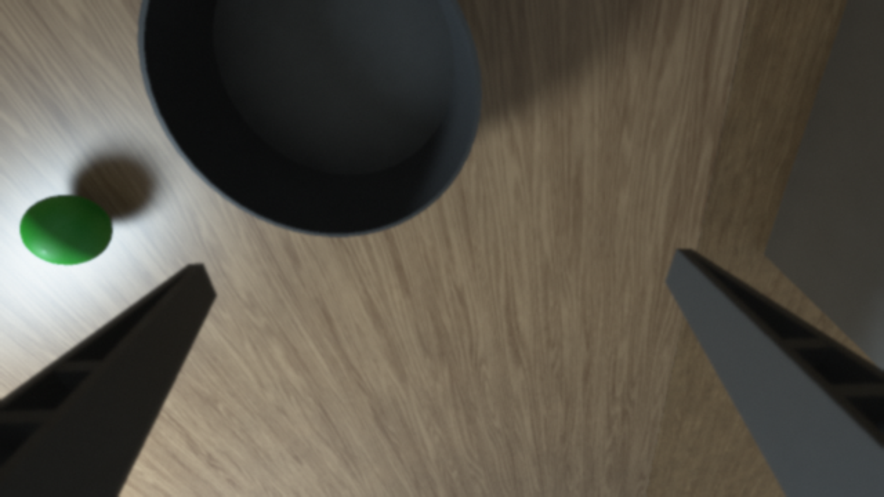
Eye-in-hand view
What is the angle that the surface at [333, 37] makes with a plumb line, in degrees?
90

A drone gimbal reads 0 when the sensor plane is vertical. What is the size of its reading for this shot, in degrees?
53

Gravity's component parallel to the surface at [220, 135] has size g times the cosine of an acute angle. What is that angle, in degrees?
7

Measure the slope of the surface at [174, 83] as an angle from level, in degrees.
86

